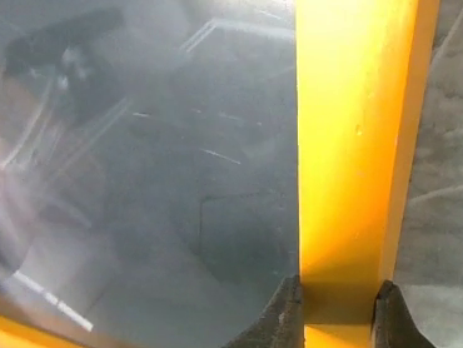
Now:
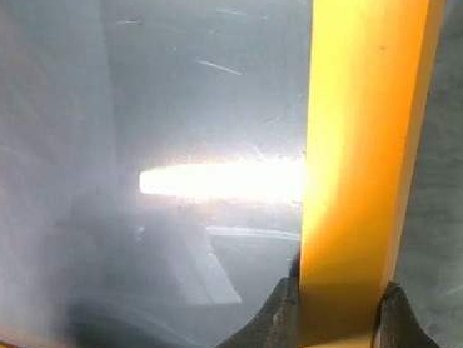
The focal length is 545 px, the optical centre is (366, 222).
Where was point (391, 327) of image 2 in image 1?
on the gripper
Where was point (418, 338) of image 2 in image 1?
on the gripper
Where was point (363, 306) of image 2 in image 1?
on the gripper
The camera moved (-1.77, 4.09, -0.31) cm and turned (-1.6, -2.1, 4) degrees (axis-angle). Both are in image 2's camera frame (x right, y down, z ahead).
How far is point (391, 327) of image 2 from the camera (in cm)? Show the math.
Match in image 1: it moves with the camera, so can't triangulate
Depth ~ 10.6 cm
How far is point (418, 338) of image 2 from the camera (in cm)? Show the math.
Match in image 1: it moves with the camera, so can't triangulate
Depth ~ 9.9 cm
